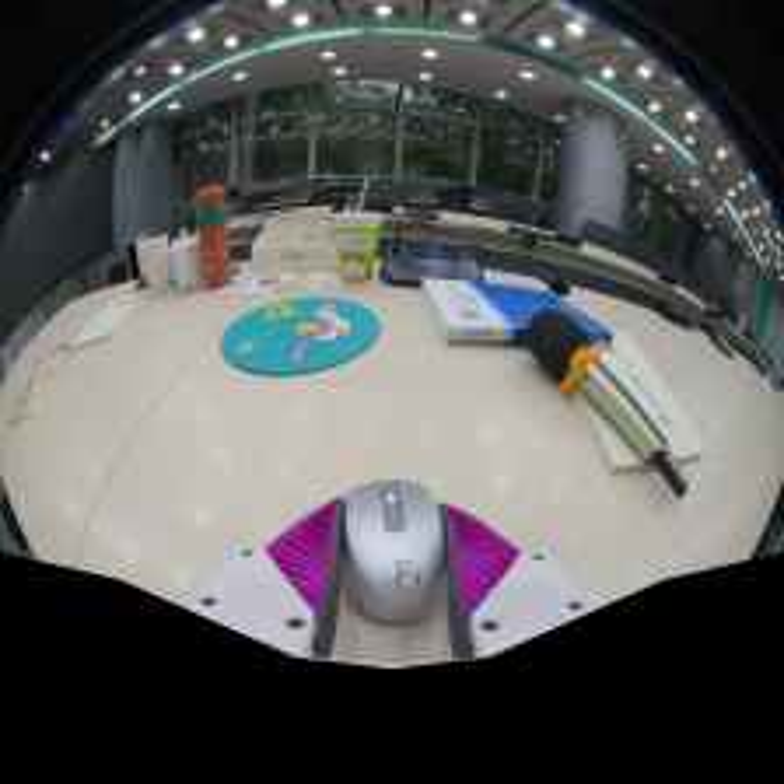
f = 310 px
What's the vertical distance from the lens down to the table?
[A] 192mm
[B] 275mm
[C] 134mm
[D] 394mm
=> [A]
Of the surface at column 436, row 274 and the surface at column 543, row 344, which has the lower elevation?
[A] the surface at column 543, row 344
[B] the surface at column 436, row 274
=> [B]
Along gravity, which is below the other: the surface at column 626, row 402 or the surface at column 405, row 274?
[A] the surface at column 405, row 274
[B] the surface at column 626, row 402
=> [A]
